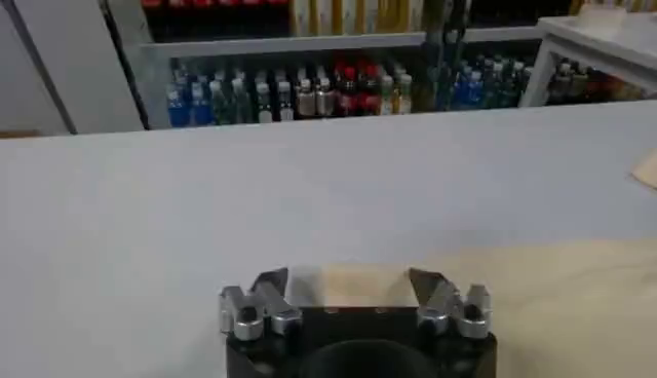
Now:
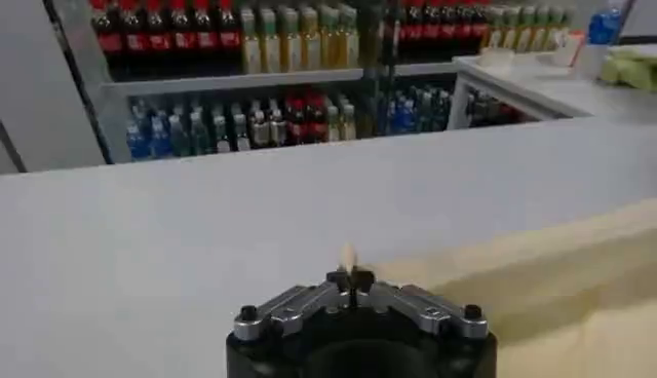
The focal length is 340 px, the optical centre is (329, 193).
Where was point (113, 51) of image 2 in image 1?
[153, 7]
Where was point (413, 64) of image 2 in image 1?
[486, 28]
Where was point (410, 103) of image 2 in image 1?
[477, 75]
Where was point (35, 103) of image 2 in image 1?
[84, 66]
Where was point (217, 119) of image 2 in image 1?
[260, 86]
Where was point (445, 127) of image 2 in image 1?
[516, 104]
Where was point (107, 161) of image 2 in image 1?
[145, 127]
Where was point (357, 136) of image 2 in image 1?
[413, 110]
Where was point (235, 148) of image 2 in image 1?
[278, 118]
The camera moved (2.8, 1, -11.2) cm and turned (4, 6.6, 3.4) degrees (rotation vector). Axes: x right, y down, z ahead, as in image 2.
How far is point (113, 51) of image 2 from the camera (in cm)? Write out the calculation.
Same point in image 1: (153, 7)
Lens distortion: small
With the camera's turn undone = (153, 7) rotated by (-4, -6.6, -3.4) degrees = (97, 37)
Parallax in x = 97 - 113 = -16 px
Pixels from centre = 97 - 329 = -232 px
Depth = (focal length * move right - pixels from centre * move ahead) / parallax = (340 * 2.8 - (-232) * (-11.2)) / (-16) = (952 - 2598.4) / (-16) = -1646.4 / (-16) = 102.9 cm
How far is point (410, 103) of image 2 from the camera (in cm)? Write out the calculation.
Same point in image 1: (477, 75)
Lens distortion: small
With the camera's turn undone = (477, 75) rotated by (-4, -6.6, -3.4) degrees = (424, 98)
Parallax in x = 424 - 410 = 14 px
Pixels from centre = 424 - 329 = 95 px
Depth = (focal length * move right - pixels from centre * move ahead) / parallax = (340 * 2.8 - 95 * (-11.2)) / 14 = (952 - (-1064)) / 14 = 2016 / 14 = 144.0 cm
